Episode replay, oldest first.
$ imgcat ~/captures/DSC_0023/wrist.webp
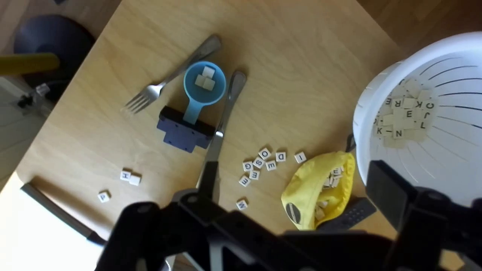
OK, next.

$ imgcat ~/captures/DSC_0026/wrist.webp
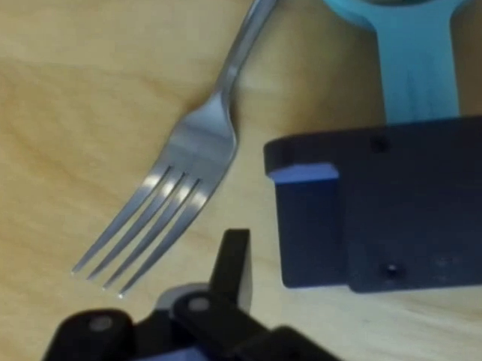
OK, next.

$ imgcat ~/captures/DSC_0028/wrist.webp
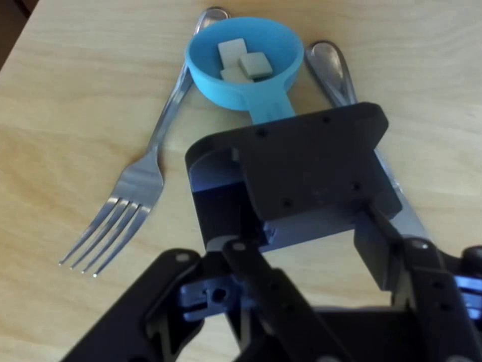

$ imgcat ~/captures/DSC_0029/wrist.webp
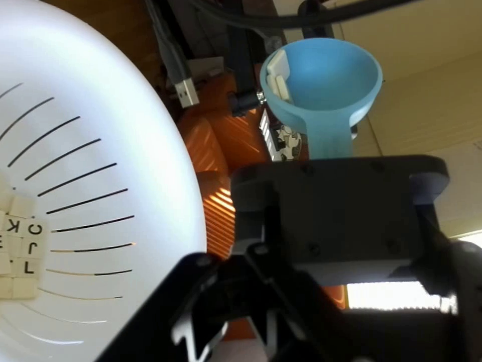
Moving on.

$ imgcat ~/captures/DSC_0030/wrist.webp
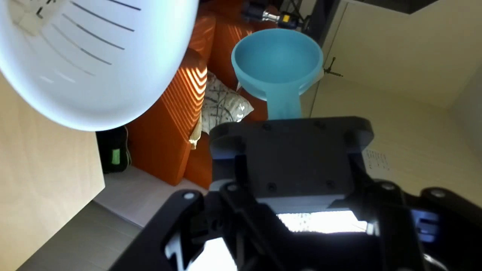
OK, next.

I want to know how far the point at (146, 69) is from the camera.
13.8 inches
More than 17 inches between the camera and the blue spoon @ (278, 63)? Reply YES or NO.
NO
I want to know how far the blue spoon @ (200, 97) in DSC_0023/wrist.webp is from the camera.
18.7 inches
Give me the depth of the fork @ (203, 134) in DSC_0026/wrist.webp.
8.2 inches
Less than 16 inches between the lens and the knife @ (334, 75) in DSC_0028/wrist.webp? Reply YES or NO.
YES
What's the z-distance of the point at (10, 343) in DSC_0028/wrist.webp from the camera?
7.2 inches
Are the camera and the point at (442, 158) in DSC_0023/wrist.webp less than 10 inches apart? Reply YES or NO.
NO
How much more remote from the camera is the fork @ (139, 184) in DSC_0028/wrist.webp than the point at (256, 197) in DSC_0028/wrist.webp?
3.0 inches
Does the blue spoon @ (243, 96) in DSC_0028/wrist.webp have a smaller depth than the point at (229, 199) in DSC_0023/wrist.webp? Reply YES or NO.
YES
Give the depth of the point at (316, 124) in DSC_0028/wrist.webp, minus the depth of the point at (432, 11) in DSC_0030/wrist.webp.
-82.6 inches
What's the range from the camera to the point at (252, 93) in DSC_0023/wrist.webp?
19.8 inches
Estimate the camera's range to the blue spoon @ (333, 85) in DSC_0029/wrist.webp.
9.0 inches
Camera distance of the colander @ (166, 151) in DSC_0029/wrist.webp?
14.7 inches
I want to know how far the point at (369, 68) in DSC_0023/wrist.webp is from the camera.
19.3 inches
